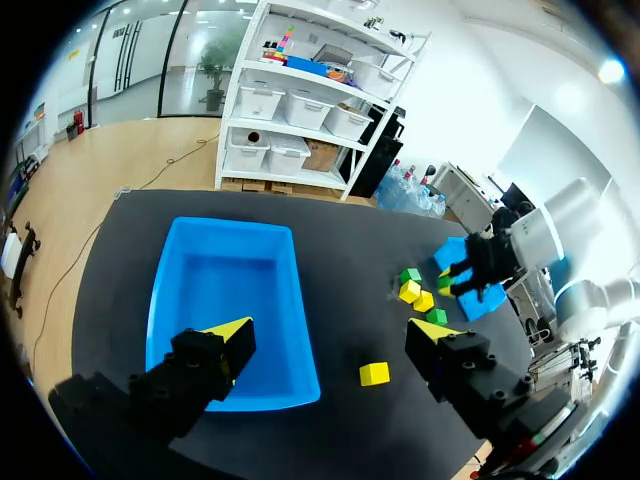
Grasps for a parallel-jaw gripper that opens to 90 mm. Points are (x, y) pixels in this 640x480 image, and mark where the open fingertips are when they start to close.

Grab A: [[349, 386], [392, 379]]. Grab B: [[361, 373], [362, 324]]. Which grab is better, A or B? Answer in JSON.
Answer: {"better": "A", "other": "finger_hits_object"}

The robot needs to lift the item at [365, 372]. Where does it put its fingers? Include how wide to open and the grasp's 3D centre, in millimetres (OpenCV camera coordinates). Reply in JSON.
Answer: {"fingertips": [[367, 401], [371, 350]], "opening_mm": 81, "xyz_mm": [57, 187, 254]}

